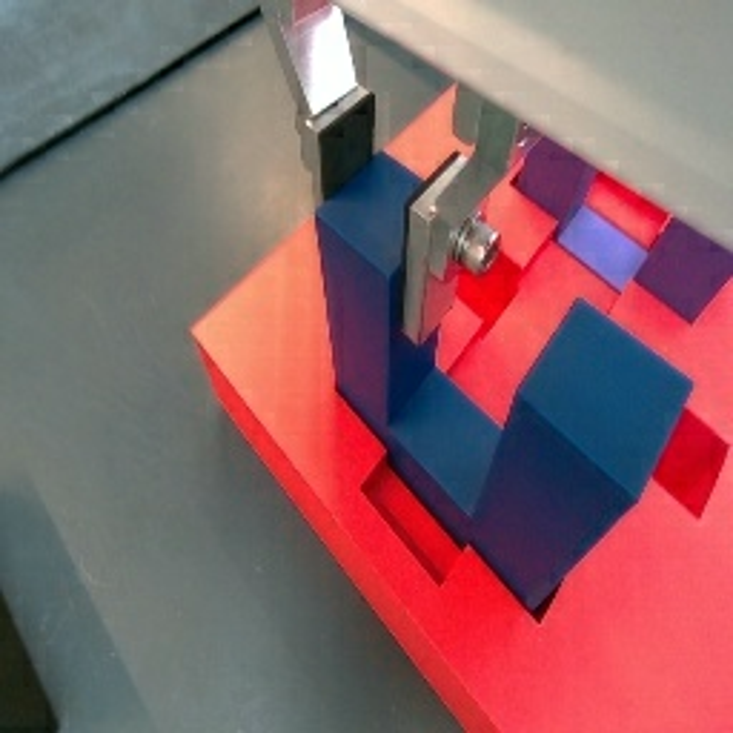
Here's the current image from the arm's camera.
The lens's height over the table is 22.2 centimeters.
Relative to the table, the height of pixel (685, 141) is 18.5 centimeters.
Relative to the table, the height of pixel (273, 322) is 5.3 centimeters.
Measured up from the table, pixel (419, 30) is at 17.8 centimeters.
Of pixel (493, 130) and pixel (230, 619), pixel (493, 130) is higher.
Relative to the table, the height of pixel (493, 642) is 5.4 centimeters.
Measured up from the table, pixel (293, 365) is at 5.3 centimeters.
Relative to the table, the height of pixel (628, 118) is 18.3 centimeters.
